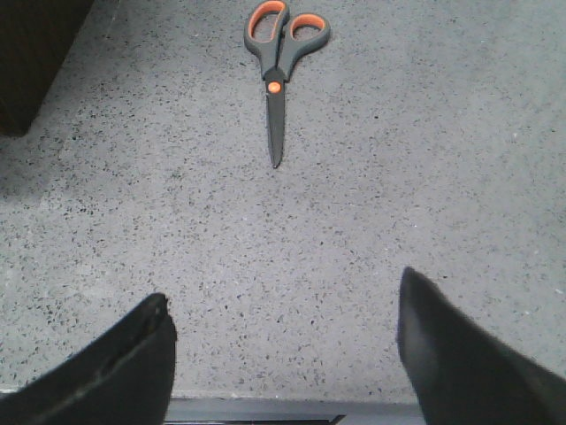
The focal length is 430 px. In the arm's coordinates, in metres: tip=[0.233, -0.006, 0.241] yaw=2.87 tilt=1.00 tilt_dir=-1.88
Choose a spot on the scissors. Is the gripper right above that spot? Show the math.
Scissors: pixel (280, 66)
Spot straight below the gripper: (277, 422)
Gap right in the picture: about 0.005 m
Gap up in the picture: about 0.273 m
Picture right, in the arm's axes = (cos(yaw), sin(yaw)) = (cos(2.87), sin(2.87)) = (-0.963, 0.268)
Picture up, in the arm's axes = (-sin(yaw), cos(yaw)) = (-0.268, -0.963)
Move = gap right * picture right + gap up * picture up = 0.005 * (-0.963, 0.268) + 0.273 * (-0.268, -0.963) = (-0.078, -0.262) m
New position = tip + move = (0.233, -0.006) + (-0.078, -0.262) = (0.155, -0.268) m
Distance to move = sqrt((-0.078)^2 + (-0.262)^2) = 0.273 m
Lined up (within 0.02 m)? 0.273 >= 0.02, so no
